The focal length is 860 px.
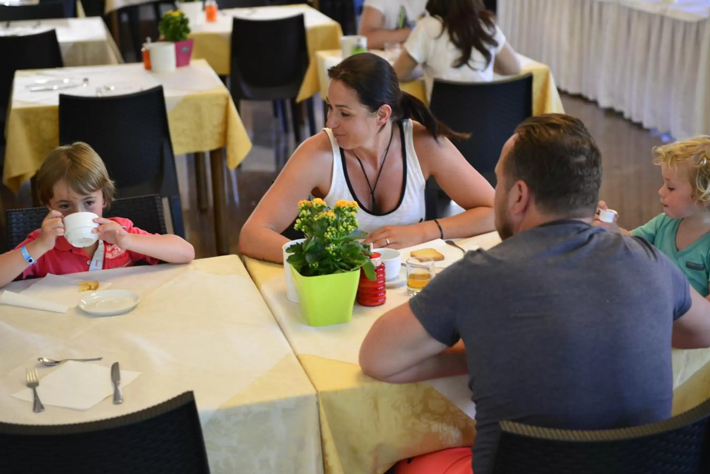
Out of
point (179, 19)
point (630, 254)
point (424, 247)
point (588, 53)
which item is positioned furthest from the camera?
point (588, 53)

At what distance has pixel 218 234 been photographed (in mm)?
4007

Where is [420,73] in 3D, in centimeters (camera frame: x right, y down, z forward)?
(32, -78, 413)

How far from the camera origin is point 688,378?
5.75ft

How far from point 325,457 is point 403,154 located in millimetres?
1130

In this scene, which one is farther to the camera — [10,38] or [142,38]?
[142,38]

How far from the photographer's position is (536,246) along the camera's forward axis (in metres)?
1.42

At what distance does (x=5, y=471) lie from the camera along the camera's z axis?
51.7 inches

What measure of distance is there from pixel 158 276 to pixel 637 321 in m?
1.17

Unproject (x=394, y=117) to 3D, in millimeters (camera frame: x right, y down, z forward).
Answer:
(112, -342, 2468)

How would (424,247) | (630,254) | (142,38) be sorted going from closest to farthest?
(630,254) < (424,247) < (142,38)

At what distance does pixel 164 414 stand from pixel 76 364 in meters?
0.44

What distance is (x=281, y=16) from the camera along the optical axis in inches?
223

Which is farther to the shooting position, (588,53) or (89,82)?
(588,53)

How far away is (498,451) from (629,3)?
5.23 m

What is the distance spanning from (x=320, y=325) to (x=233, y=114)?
2232 millimetres

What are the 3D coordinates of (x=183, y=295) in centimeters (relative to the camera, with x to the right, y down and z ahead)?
(-40, 13, 198)

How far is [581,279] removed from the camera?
1384 mm

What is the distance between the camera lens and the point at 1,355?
5.63ft

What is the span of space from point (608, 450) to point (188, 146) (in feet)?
9.59

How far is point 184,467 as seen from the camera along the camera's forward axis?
1.39 metres

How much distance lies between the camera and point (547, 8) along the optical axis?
23.0 feet

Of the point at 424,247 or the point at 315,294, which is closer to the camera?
the point at 315,294
